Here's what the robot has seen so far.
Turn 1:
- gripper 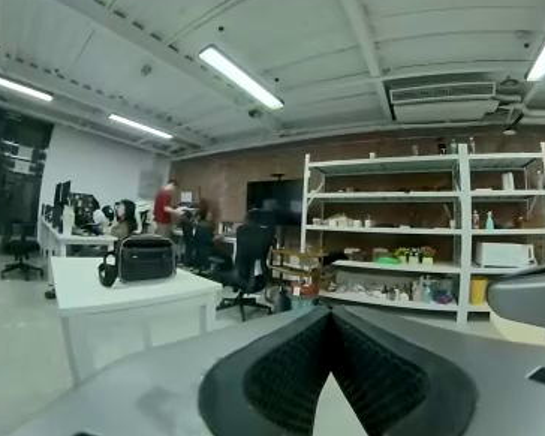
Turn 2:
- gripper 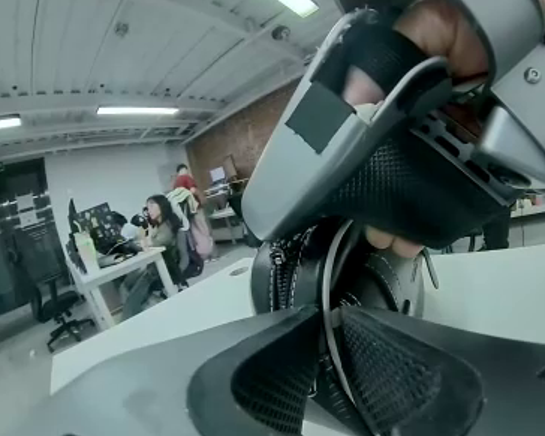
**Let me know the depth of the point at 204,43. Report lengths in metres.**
2.25 metres

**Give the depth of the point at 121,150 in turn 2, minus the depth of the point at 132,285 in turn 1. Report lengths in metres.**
3.13 metres

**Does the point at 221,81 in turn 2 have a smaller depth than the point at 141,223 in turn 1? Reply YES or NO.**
NO

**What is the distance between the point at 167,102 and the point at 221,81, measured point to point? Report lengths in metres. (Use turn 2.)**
0.92 metres

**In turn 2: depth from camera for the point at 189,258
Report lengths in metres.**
2.07 metres

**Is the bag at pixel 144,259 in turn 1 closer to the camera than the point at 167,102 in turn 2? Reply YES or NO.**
YES

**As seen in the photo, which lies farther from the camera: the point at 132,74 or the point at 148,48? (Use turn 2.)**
the point at 132,74

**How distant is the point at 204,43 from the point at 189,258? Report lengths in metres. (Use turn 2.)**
2.41 metres

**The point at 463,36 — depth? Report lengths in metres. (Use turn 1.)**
1.21 metres

